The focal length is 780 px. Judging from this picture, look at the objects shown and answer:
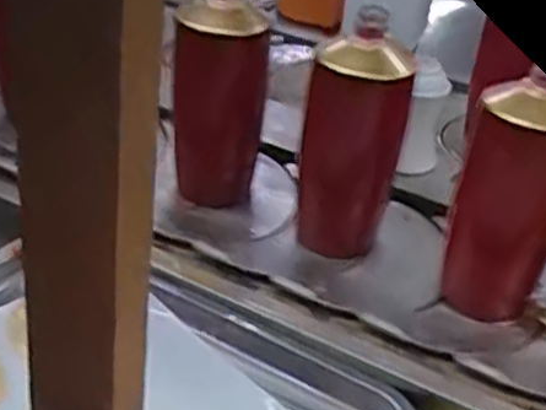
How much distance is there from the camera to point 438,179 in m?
0.784

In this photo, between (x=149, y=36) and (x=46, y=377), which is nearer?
(x=149, y=36)

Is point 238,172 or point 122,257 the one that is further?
point 238,172

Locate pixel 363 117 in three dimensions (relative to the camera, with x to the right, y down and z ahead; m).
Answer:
(0.072, -0.070, 0.618)

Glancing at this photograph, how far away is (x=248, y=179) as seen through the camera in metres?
0.741

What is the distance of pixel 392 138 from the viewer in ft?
2.059

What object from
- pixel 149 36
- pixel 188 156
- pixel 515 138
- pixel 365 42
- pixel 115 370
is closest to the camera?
pixel 149 36

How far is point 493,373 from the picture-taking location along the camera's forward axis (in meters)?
0.573

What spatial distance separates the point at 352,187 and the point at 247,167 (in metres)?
0.127

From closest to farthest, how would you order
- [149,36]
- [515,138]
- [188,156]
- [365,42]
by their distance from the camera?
[149,36] < [515,138] < [365,42] < [188,156]

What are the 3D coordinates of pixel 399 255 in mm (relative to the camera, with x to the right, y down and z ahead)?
(115, 46, 711)

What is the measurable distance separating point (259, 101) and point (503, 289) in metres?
0.267

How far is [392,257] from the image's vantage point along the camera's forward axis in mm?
707

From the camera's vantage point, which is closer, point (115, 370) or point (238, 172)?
point (115, 370)

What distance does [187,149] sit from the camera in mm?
697

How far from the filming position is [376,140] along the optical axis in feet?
2.055

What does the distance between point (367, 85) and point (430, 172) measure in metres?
0.205

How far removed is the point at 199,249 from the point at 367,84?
0.196 metres

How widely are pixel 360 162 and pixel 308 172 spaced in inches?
1.80

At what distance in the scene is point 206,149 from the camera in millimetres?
685

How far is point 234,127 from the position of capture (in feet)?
2.268

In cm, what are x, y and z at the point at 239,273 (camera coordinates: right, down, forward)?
(-2.8, 5.7, 64.4)
